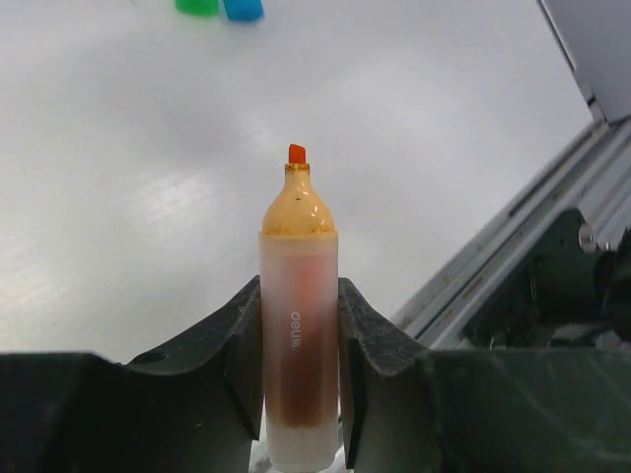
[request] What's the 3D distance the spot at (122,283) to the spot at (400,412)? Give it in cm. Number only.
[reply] 20.0
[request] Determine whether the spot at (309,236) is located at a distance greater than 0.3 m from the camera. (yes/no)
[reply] No
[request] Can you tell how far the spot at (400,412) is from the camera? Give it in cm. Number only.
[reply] 4.3
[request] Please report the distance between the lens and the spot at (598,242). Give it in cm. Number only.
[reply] 40.9
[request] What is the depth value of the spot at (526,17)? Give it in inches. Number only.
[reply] 16.2
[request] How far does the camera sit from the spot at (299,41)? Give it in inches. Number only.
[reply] 10.9
